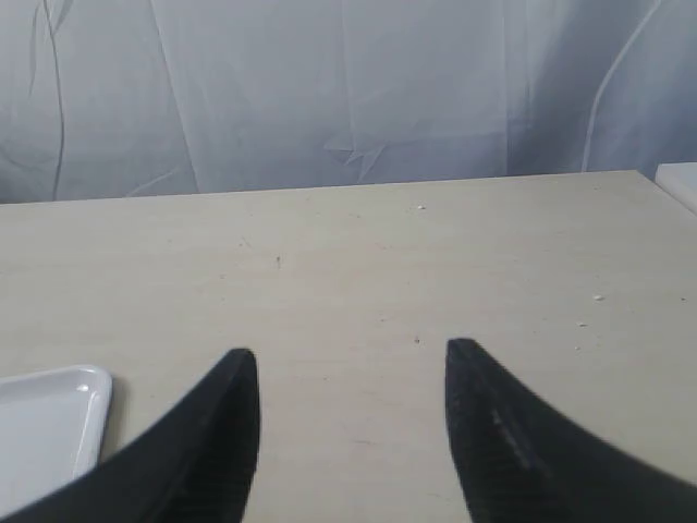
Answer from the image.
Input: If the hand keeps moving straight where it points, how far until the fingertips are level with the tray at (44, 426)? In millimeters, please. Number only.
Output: 196
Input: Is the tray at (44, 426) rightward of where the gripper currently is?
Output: no
